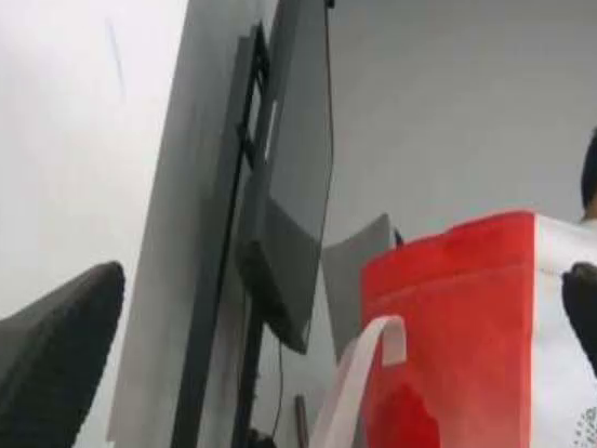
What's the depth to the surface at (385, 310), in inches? About 13.9 inches
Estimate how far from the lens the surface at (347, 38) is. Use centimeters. About 314.4 centimeters
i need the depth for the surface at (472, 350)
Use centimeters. About 29.1 centimeters
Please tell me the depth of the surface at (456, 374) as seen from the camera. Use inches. About 11.6 inches
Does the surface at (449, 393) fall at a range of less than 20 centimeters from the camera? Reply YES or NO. NO
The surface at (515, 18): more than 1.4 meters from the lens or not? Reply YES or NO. YES
